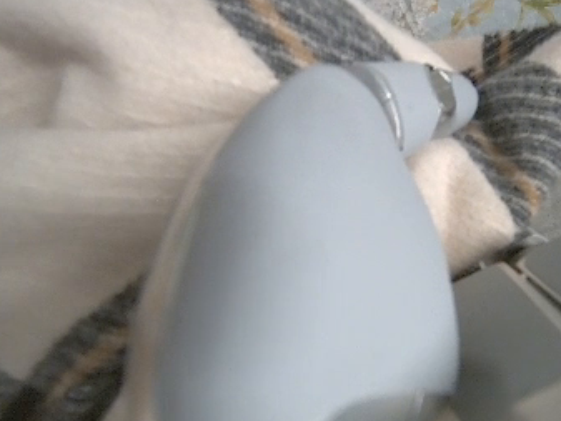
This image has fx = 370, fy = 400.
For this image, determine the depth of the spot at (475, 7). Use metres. 0.412 metres.
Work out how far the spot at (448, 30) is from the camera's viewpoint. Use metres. 0.444 metres.
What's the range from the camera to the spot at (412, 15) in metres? 0.426 metres.
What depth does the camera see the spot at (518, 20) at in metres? 0.427 metres.
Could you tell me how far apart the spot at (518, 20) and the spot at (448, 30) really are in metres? 0.096 metres.
